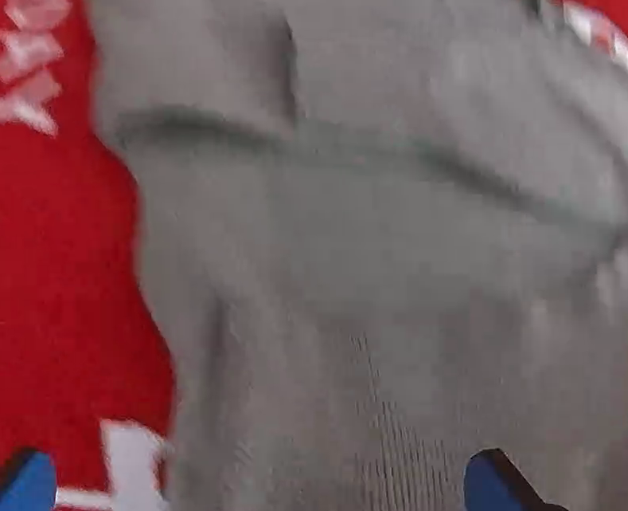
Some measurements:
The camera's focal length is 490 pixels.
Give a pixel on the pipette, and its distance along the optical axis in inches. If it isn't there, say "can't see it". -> can't see it
Estimate the camera's range to pixel (151, 339). -> Approximately 6.3 in
